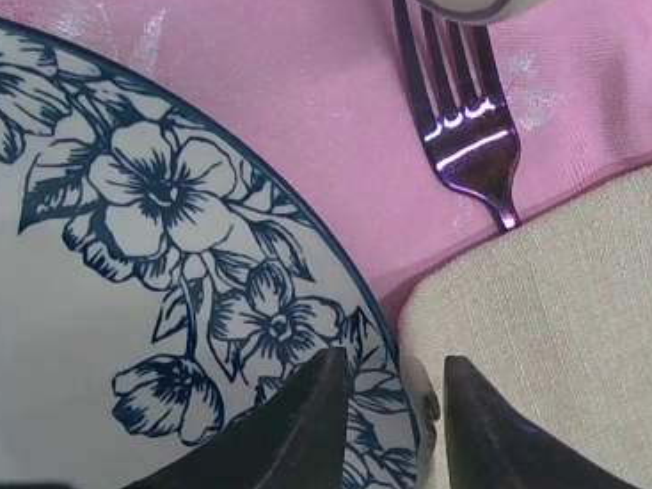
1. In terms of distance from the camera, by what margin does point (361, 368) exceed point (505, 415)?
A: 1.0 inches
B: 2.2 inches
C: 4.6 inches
B
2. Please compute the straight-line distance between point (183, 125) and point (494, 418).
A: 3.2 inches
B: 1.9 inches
A
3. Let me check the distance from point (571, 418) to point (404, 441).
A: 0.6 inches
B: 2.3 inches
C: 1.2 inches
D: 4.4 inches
B
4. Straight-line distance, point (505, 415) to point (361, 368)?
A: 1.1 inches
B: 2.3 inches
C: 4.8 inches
B
